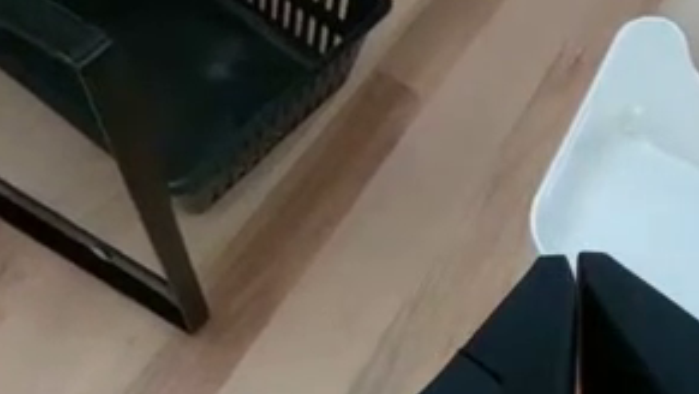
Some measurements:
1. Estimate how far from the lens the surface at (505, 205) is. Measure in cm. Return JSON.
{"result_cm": 37.0}
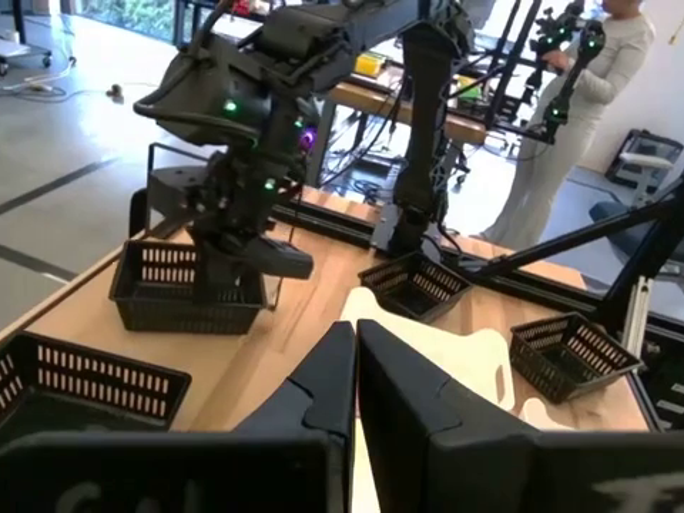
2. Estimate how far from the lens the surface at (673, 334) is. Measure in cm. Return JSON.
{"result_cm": 83.0}
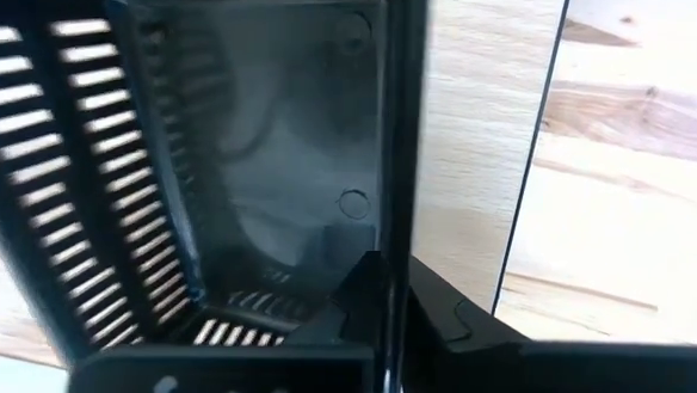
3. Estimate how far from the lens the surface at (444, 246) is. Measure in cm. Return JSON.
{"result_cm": 16.9}
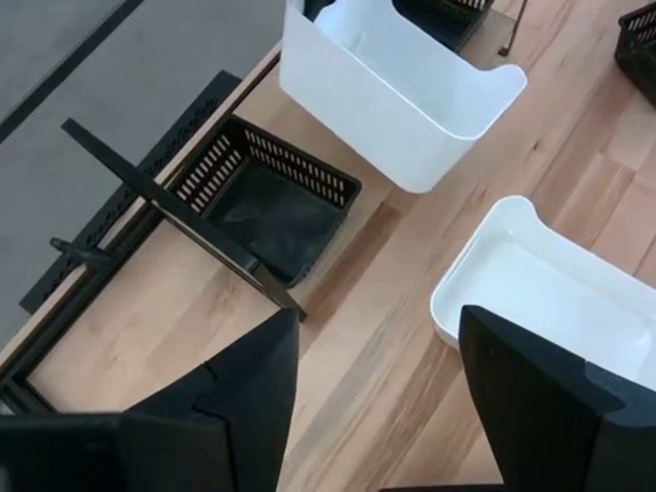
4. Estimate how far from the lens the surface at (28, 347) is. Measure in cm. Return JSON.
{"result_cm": 46.5}
